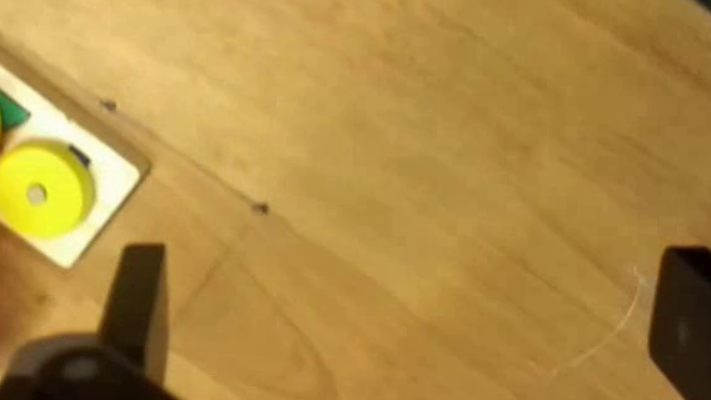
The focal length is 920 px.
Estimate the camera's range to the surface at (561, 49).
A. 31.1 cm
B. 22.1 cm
A
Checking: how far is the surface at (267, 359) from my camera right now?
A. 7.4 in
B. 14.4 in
B
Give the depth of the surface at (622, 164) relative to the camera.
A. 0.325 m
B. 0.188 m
A
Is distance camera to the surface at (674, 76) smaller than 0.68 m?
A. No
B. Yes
B
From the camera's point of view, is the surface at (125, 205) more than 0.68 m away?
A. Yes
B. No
B
